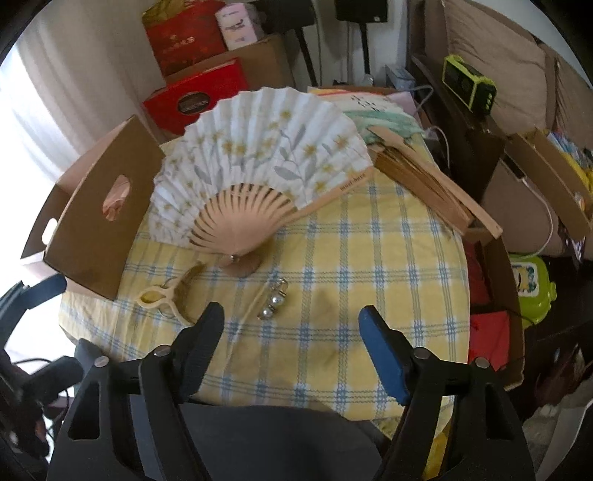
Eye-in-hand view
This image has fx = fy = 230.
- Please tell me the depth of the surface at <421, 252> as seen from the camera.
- 17.6 centimetres.
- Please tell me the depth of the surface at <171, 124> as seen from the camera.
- 59.2 centimetres.
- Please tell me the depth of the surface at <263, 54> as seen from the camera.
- 48.6 centimetres.
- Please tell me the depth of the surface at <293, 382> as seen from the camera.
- 14.7 centimetres.
